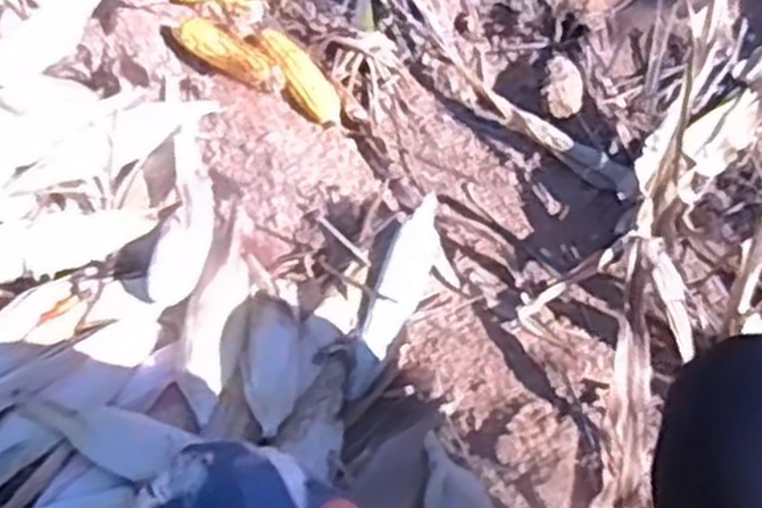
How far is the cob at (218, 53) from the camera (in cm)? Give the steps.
Edges: (178, 24), (278, 84)
Actual size ≈ 14.7 cm
Size in the image = √((278 - 178)² + (84 - 24)²) = 117 px
Focal length ≈ 940 px
Depth = focal length × actual size / size in the image = 940 × 14.7 / 117 = 118.1 cm
